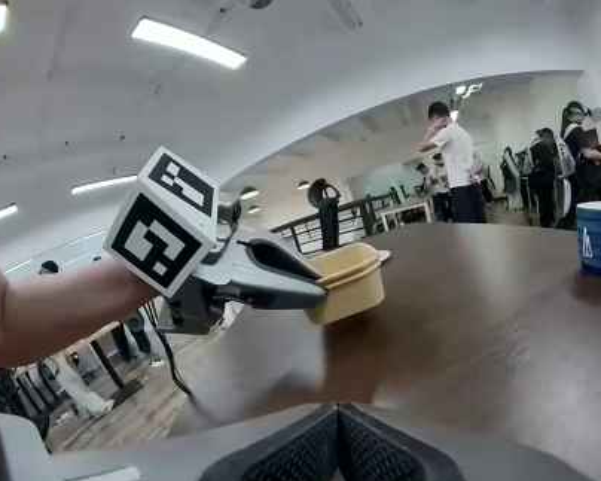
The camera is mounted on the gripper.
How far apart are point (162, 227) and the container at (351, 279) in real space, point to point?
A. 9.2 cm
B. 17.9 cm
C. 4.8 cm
B
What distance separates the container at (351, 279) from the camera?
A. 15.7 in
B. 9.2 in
B
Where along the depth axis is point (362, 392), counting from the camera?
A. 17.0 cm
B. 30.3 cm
A
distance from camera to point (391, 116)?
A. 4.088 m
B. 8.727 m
A
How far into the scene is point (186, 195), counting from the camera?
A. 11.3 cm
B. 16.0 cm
B
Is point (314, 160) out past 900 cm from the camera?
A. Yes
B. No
B
